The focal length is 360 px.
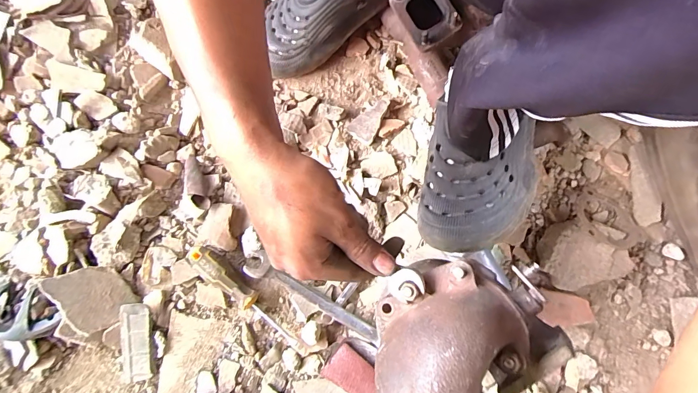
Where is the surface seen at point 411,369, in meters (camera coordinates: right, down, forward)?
(0.037, 0.101, 0.211)

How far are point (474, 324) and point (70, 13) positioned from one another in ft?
2.233

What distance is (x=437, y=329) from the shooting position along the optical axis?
0.216 metres

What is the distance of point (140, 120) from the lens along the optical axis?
1.670 feet

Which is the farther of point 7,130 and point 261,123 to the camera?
point 7,130

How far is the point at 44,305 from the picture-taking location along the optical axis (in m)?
0.415

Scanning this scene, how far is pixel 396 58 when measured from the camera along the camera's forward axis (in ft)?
1.779

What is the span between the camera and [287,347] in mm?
429

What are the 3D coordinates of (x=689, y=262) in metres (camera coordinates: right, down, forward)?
(0.439, 0.085, 0.463)

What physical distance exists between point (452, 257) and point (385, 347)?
186 mm

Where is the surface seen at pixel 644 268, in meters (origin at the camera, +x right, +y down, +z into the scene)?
(0.382, 0.093, 0.465)

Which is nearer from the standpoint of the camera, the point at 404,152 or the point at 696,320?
the point at 696,320

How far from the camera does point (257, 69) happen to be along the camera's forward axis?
26.0 cm

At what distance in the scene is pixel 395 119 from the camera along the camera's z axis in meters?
0.518

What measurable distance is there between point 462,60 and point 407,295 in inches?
9.36

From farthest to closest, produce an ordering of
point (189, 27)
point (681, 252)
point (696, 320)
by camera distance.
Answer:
point (681, 252)
point (189, 27)
point (696, 320)

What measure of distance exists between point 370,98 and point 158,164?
0.317 m

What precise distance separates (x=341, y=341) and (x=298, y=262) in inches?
8.55

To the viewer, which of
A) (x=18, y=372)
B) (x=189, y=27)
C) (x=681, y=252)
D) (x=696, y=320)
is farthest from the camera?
(x=681, y=252)

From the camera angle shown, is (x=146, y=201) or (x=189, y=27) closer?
(x=189, y=27)

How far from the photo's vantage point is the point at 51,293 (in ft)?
1.291

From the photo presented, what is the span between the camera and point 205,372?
417mm

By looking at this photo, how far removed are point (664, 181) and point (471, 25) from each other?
324 mm
